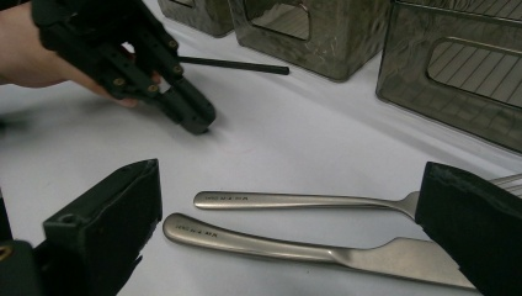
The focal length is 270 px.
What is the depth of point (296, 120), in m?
0.219
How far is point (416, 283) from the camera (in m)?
0.130
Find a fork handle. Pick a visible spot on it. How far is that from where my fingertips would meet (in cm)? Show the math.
Where the fingertips would meet: at (281, 163), depth: about 11.2 cm
Fork handle: at (209, 200), depth: about 17.8 cm
Ahead = object depth - fingertip depth = 17.8 - 11.2 = 6.6 cm
Right of the fingertips: about -4.3 cm
Down from the fingertips: about 2.8 cm
Distance = sqrt(ahead^2 + right^2 + down^2) = sqrt(6.6^2 + (-4.3)^2 + 2.8^2) = 8.4 cm
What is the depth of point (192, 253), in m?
0.159
